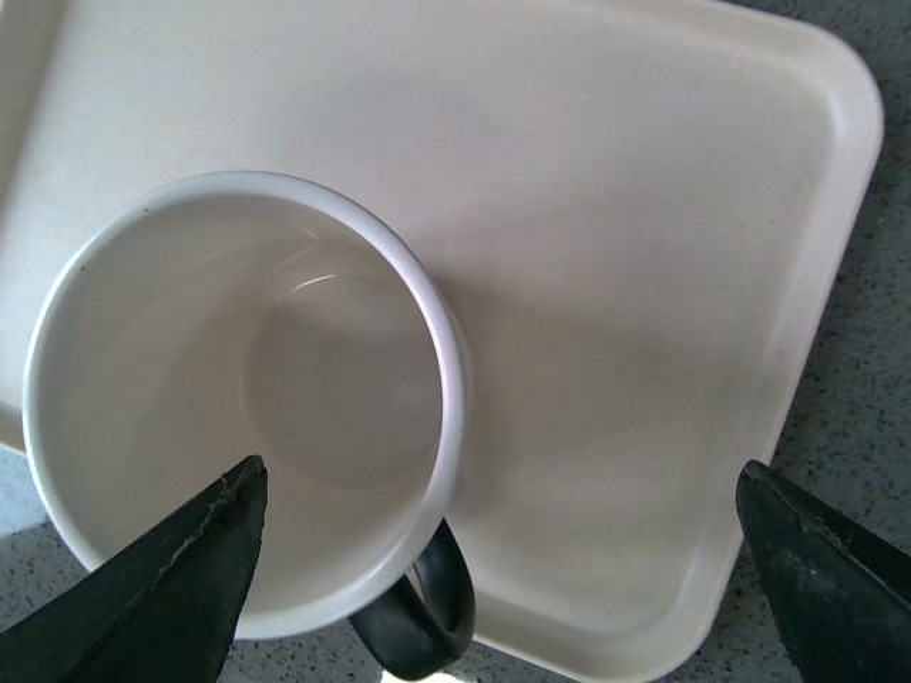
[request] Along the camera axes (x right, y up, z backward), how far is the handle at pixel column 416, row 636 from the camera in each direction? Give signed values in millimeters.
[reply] (-9, -63, -122)
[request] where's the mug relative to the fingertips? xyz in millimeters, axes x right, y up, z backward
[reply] (-86, 17, -42)
